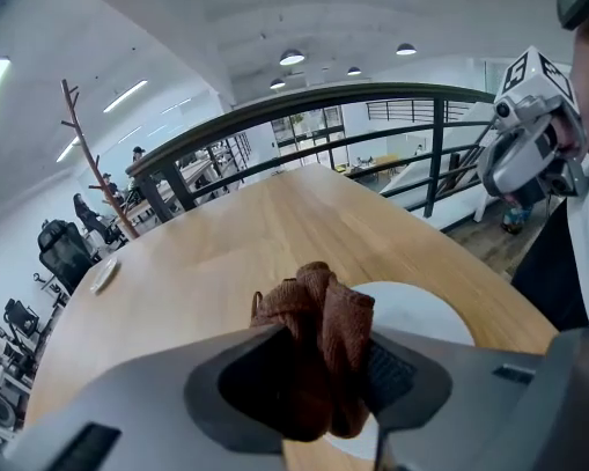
> The surface at 382,291 is how far from the brown cloth at 319,316?
Approx. 11.4 centimetres.
> In this picture, how far from the camera is the surface at 292,90?
Approx. 464.7 centimetres.
> How far from the camera would you say the brown cloth at 319,316 is?
Approx. 8.4 centimetres.
> Quick one: the surface at 428,192 nearer the lens than the surface at 240,83? (Y/N)
Y.
> I'm trying to figure out how much farther back the surface at 196,109 is than the surface at 473,216. Any idea?
Approx. 246.1 centimetres.
> Is the surface at 337,321 further away from the camera than the surface at 382,291? (Y/N)
N.
> What's the 3D distance the surface at 337,321 to the surface at 196,109?
Approx. 524.0 centimetres.
